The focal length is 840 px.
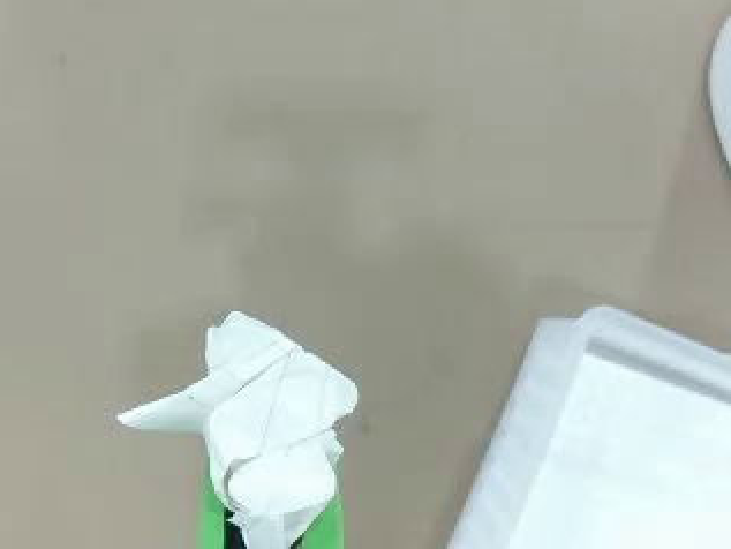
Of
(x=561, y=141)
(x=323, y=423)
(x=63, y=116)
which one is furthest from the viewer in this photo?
(x=561, y=141)

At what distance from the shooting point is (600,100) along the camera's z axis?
0.345 m

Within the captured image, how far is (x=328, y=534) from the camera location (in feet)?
0.397

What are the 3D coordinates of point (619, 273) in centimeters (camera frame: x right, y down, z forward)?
(10.9, 0.0, 35.0)

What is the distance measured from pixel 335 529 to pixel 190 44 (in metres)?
0.251

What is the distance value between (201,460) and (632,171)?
0.219 meters

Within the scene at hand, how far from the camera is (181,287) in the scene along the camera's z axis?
0.331 meters

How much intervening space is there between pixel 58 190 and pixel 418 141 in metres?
0.148

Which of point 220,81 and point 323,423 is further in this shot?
point 220,81

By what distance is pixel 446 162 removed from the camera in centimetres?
33.9

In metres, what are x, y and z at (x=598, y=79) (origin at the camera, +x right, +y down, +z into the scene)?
(0.100, -0.083, 0.344)

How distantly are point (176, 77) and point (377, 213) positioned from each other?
3.86 inches

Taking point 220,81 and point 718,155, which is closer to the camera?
point 220,81

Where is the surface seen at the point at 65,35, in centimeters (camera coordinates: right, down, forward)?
(-12.2, -9.9, 32.0)

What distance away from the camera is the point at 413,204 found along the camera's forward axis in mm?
339

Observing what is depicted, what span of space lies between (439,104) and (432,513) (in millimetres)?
171

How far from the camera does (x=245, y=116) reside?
33.0 centimetres

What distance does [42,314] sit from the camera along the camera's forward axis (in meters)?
0.326

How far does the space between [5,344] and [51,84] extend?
110 mm

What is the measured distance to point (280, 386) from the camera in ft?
0.437

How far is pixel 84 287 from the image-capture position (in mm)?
327

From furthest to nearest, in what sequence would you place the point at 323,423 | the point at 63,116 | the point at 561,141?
the point at 561,141
the point at 63,116
the point at 323,423
